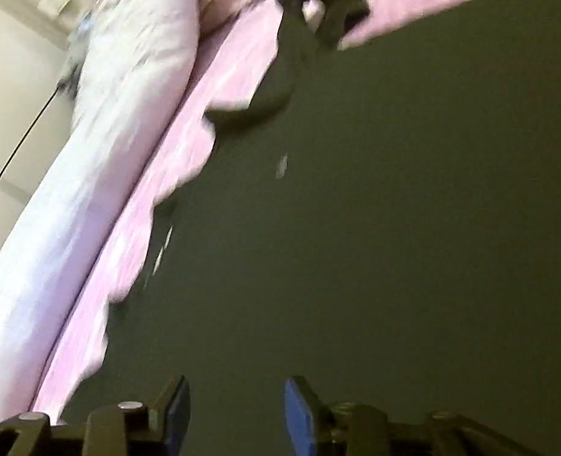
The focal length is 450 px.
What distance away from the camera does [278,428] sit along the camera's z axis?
10.33 inches

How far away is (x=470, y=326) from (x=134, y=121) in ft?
2.456

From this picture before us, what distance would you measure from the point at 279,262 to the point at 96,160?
552mm

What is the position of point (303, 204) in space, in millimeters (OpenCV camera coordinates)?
(19, -20, 381)

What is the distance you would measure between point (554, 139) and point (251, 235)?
27.2cm

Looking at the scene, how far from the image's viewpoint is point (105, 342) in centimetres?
54.6

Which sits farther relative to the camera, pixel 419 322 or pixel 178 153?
pixel 178 153

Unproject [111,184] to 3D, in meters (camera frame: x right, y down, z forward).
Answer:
(-0.297, -0.082, 0.766)

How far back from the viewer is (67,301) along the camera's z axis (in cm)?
69.6

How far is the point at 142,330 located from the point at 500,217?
0.384 m

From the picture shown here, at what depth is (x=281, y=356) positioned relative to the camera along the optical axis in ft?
0.978

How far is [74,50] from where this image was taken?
1.671 meters

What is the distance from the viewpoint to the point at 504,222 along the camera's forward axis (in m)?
0.229

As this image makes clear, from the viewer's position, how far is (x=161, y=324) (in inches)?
17.69

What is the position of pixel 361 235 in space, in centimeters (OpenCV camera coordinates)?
(5.6, 0.5, 30.9)

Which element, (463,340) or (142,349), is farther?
(142,349)

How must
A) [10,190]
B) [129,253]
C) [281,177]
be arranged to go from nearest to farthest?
[281,177] → [129,253] → [10,190]

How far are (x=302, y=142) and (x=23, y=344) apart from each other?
0.549m

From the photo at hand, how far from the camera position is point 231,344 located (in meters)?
0.346

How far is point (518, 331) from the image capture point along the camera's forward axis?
0.623 ft

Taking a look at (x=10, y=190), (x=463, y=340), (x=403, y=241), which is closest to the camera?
(x=463, y=340)

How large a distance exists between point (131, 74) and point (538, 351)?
936 millimetres

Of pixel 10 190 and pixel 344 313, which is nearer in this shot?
pixel 344 313
